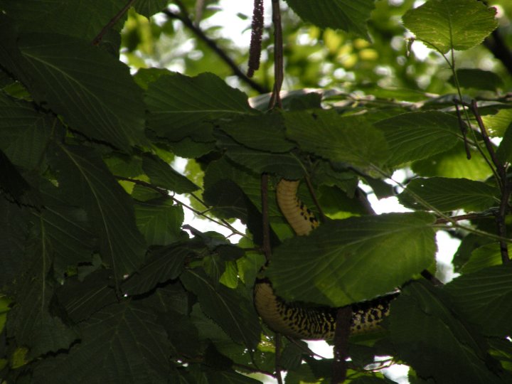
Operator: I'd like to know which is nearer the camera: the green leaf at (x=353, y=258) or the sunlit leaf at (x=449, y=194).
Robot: I'd say the green leaf.
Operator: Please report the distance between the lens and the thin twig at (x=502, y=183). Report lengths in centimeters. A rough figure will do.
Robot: Looks like 64 cm.
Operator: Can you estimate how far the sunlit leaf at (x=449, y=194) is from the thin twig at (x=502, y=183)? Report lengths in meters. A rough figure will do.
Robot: approx 0.05 m
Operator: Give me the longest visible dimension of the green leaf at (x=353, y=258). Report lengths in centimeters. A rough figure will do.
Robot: 10 cm.
